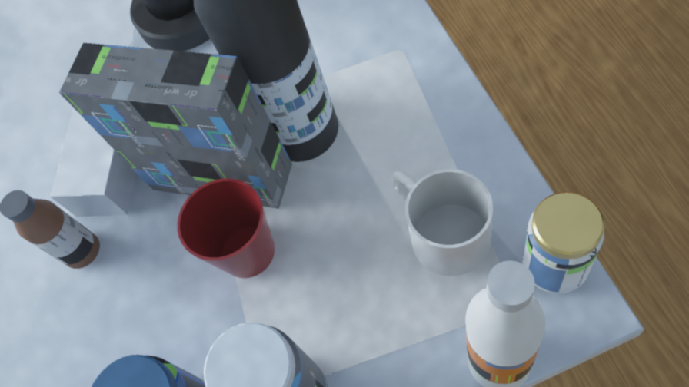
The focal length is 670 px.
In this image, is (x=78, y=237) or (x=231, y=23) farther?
(x=78, y=237)

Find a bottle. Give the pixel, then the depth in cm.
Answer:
(51, 229), 68.4 cm

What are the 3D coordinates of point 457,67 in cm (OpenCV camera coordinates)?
(13.5, -15.0, 79.1)

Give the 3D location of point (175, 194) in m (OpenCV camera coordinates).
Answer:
(-0.198, 0.001, 0.781)

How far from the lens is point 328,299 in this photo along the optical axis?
69.1 centimetres

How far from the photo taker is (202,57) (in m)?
0.597

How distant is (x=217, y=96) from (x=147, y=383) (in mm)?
250

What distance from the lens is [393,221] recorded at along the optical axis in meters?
0.716

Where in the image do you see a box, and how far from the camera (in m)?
[179,117], 0.598 m

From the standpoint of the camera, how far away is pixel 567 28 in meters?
1.851

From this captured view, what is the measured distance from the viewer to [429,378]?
2.095ft

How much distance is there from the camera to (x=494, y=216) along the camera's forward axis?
2.295ft

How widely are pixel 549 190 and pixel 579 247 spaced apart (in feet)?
0.498

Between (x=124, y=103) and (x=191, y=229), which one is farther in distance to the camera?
(x=191, y=229)

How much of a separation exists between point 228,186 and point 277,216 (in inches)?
3.44

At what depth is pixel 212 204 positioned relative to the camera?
69.3 centimetres

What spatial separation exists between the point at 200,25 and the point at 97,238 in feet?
0.971

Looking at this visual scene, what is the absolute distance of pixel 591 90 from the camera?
1.753 m

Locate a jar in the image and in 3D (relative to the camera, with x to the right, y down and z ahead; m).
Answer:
(563,241), at (0.186, 0.041, 0.565)
